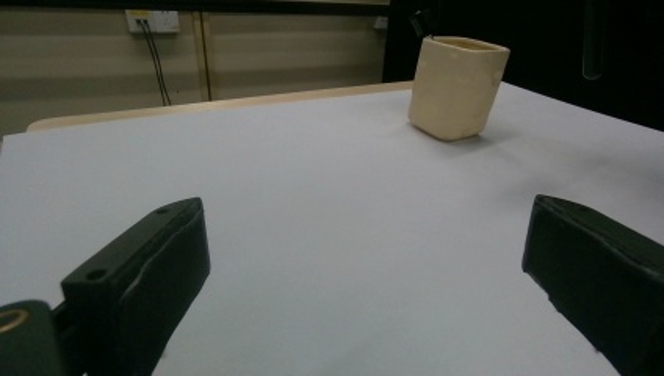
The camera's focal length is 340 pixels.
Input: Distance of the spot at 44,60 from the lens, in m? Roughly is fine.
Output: 1.12
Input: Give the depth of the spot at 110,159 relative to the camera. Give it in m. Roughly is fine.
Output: 0.32
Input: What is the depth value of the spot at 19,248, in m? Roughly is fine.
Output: 0.22
